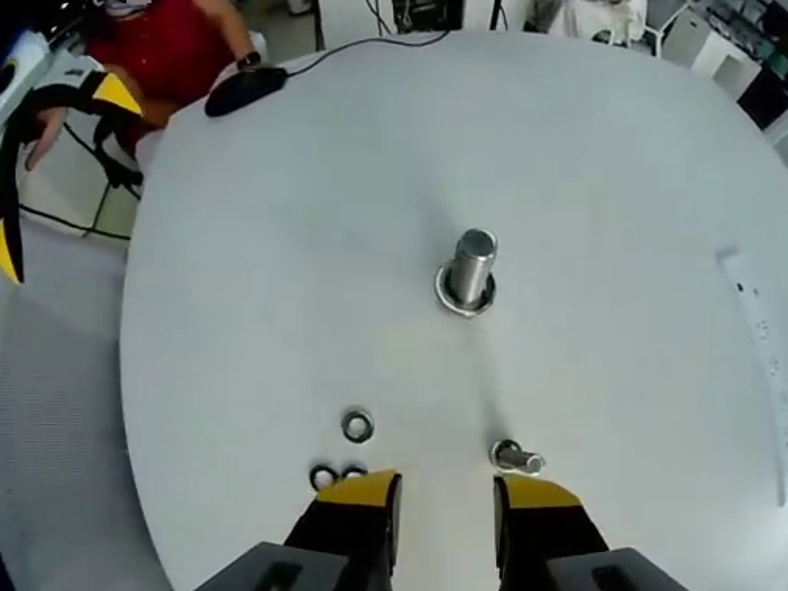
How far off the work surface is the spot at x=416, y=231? Around 0.0cm.
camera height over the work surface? Around 20.0cm.
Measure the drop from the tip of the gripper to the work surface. Around 6.2cm.
